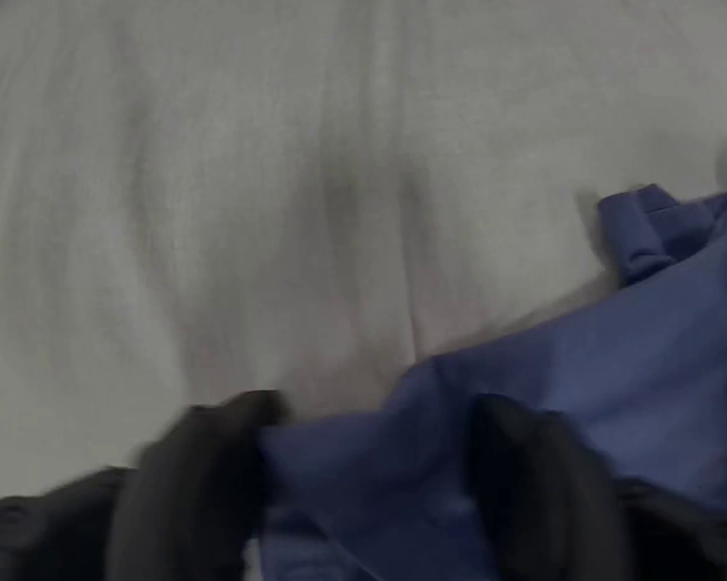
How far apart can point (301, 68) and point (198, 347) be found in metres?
0.134

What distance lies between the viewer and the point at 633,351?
0.107 m

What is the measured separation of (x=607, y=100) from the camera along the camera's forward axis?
0.454 feet

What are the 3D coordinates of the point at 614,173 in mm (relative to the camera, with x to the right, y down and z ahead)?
(114, -50, 128)

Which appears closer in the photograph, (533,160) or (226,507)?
(226,507)

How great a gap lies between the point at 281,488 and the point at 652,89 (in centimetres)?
27.4

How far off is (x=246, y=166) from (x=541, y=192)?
121mm

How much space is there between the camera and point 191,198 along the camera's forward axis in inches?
5.15

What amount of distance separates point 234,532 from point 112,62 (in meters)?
0.268

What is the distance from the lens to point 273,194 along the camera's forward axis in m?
0.129

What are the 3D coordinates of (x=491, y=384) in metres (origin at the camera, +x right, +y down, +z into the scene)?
(0.043, 0.033, 0.113)

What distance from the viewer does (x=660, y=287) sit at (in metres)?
0.107

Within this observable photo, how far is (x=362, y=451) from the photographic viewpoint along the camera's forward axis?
0.341 ft

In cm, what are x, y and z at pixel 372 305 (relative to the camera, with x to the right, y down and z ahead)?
(0.3, 0.5, 11.8)

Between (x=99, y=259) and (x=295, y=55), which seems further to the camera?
(x=295, y=55)

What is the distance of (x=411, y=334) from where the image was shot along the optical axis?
0.116 metres

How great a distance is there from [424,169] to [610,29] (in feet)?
0.637

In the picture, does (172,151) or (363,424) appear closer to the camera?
(363,424)

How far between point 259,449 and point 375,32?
0.644 feet

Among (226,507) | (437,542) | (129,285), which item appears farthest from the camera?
(129,285)

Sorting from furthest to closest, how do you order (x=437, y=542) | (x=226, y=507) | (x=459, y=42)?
(x=459, y=42)
(x=437, y=542)
(x=226, y=507)

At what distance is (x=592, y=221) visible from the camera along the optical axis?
12.3 cm

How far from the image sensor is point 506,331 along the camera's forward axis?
4.53 inches
